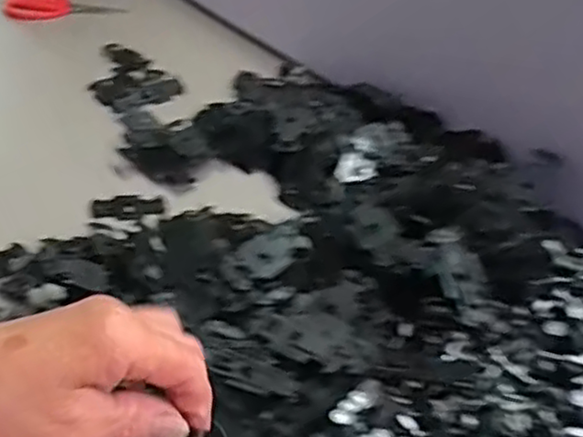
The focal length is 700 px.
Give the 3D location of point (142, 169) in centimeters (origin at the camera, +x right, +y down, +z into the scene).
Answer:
(-13.5, -4.4, 61.8)

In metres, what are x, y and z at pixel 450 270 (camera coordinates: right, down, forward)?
(0.096, 0.034, 0.494)

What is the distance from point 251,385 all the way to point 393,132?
305 millimetres

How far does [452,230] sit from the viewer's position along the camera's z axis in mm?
501

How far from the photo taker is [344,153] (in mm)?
633

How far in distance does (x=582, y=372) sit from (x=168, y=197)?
32.2 centimetres

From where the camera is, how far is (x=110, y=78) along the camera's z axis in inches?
29.43

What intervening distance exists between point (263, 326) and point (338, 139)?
23.5 centimetres

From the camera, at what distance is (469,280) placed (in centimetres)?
49.9

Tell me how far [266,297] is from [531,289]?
0.676 ft

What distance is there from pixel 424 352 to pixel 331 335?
0.06 metres

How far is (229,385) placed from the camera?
42.1 cm

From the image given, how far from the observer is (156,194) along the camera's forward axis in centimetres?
60.1

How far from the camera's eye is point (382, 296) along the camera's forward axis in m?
0.49

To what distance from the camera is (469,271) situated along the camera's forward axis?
1.649 ft

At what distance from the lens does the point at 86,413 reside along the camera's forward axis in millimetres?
266

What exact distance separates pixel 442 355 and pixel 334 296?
76 mm

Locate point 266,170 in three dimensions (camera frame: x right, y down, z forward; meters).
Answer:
(-0.027, -0.043, 0.645)
